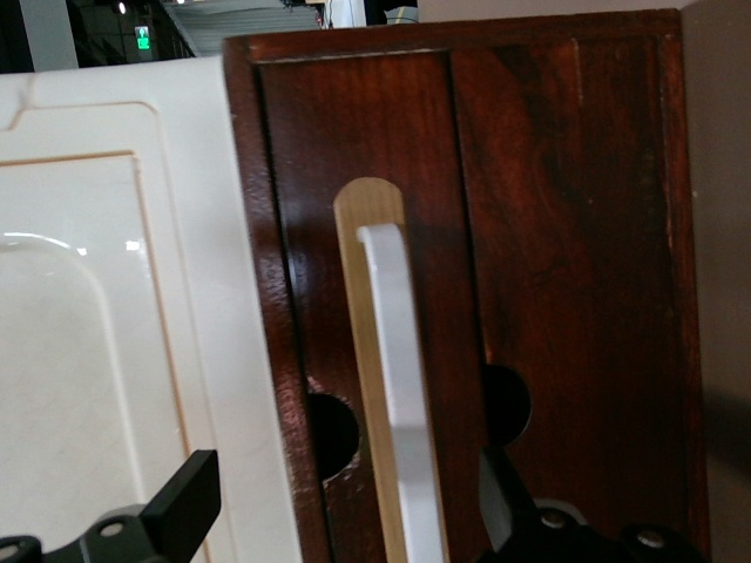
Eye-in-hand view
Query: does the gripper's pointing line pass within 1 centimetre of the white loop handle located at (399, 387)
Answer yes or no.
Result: no
